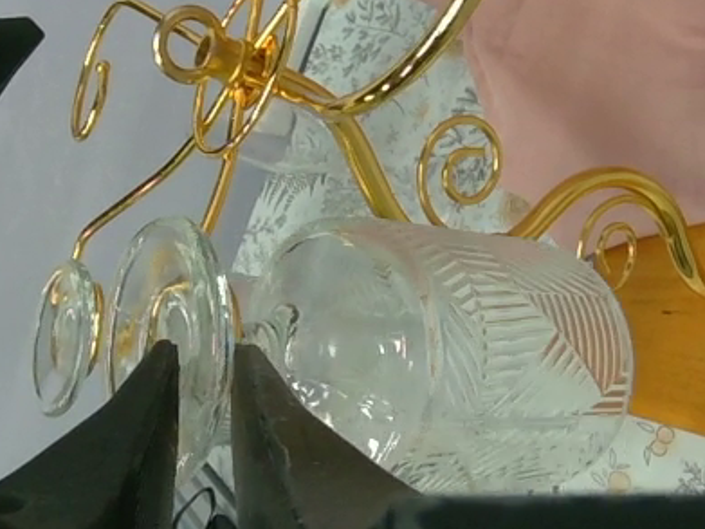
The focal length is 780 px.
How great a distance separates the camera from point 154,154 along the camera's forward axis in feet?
2.776

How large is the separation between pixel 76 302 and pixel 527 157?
0.307m

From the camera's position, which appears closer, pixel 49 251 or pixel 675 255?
pixel 675 255

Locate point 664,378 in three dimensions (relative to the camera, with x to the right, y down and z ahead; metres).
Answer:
(0.158, 0.059, 0.437)

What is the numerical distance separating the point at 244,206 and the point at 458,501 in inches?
34.63

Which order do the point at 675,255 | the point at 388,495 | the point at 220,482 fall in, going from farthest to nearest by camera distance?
1. the point at 220,482
2. the point at 675,255
3. the point at 388,495

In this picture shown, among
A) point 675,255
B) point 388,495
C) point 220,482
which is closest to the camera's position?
point 388,495

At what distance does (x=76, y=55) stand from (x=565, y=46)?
51.0 cm

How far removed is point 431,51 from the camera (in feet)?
0.400

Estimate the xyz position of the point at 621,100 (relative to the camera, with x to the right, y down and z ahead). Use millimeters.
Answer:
(146, -92, 465)

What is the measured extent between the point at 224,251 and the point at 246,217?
50 millimetres

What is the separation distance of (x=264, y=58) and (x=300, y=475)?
0.548 feet

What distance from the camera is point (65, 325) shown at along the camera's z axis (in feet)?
0.887

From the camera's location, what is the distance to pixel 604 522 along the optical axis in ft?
0.115

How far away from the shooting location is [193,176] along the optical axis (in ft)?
2.880

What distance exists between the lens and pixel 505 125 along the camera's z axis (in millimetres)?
493

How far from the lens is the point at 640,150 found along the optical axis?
0.454 m

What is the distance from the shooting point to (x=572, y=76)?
478 mm

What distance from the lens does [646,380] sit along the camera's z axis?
44.5 centimetres

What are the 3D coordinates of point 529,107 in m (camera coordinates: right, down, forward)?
(0.101, -0.092, 0.482)

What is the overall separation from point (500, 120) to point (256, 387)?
0.410 meters
